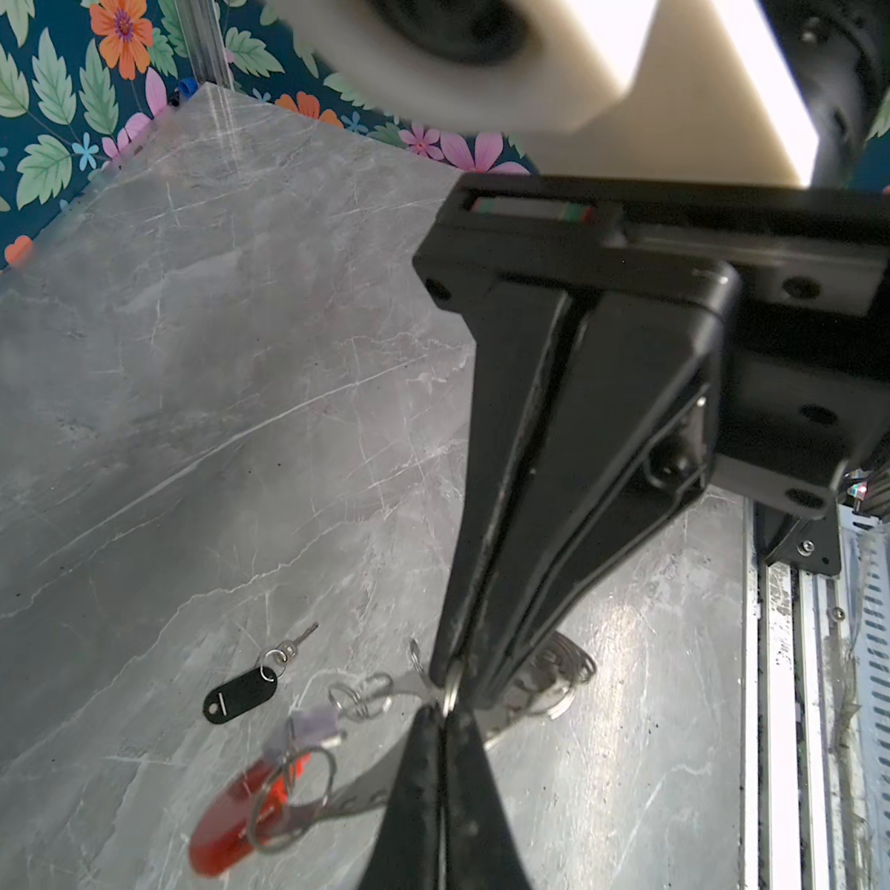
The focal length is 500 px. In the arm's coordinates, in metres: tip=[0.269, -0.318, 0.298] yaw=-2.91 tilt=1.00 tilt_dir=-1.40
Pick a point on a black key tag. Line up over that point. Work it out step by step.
Black key tag: pixel (236, 696)
Where the gripper would land: (443, 738)
Offset right in the image ≈ -0.116 m
Offset up in the image ≈ 0.036 m
Image right, in the arm's axes = (cos(yaw), sin(yaw)) = (cos(-2.91), sin(-2.91)) = (-0.973, -0.230)
Image up, in the arm's axes = (-sin(yaw), cos(yaw)) = (0.230, -0.973)
Move = offset right · image right + offset up · image up = -0.116 · (-0.973, -0.230) + 0.036 · (0.230, -0.973) = (0.121, -0.008) m
Goal = tip + move = (0.269, -0.318) + (0.121, -0.008) = (0.390, -0.326) m
Distance to move = √(0.121² + (-0.008)²) = 0.121 m
Already lined up (within 0.02 m)? 0.121 ≥ 0.02, so no
